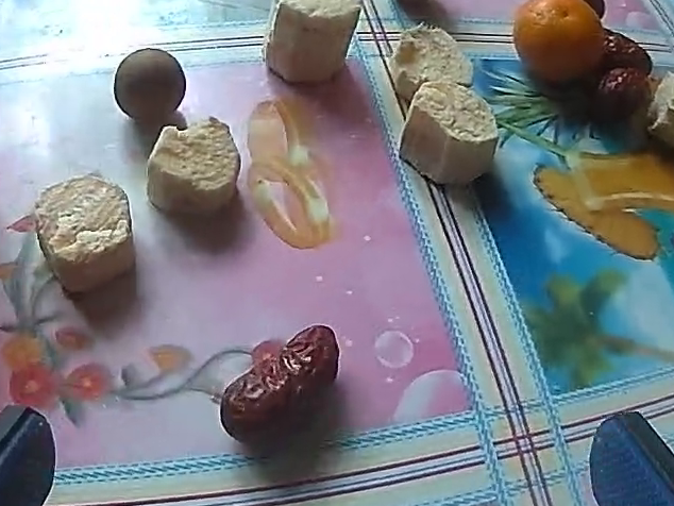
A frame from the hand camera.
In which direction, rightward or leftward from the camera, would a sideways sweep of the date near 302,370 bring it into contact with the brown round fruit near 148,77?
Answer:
leftward
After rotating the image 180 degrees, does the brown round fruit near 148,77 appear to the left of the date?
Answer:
no
